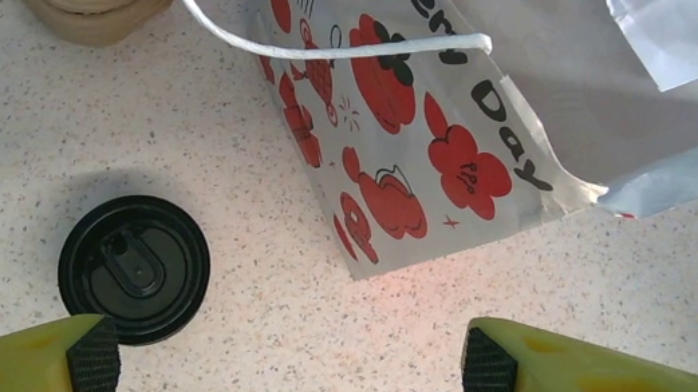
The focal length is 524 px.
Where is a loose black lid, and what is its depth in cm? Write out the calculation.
Location: (134, 268)
Endpoints: (73, 229), (200, 306)
Size in pixels = sqrt((200 - 73)^2 + (306 - 229)^2) = 149 px
Real size: about 8.9 cm
Distance = focal length * real size / size in pixels = 524 * 8.9 / 149 = 31.3 cm
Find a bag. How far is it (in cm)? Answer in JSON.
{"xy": [414, 88], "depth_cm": 21.5}
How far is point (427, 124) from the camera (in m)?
0.22
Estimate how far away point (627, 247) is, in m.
0.45
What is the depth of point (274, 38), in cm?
36.7
